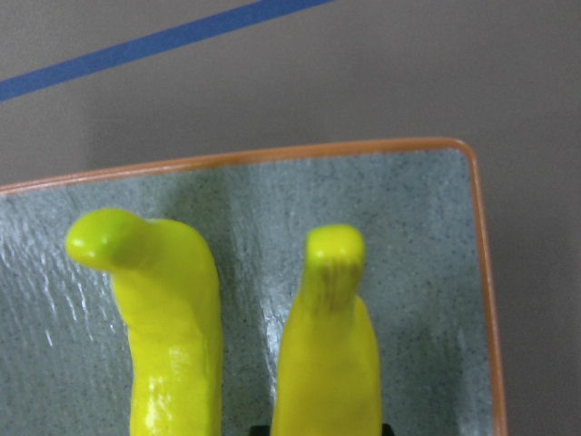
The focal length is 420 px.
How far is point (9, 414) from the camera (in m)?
0.171
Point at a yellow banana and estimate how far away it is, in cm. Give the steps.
Location: (327, 362)
Edges: (284, 330), (373, 330)
Size in the image = 373 - 284 = 89 px
Physical size: about 2.6 cm
Depth = focal length * physical size / size in the image = 420 * 2.6 / 89 = 12.3 cm
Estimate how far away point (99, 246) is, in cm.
10.3
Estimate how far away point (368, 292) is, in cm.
15.5
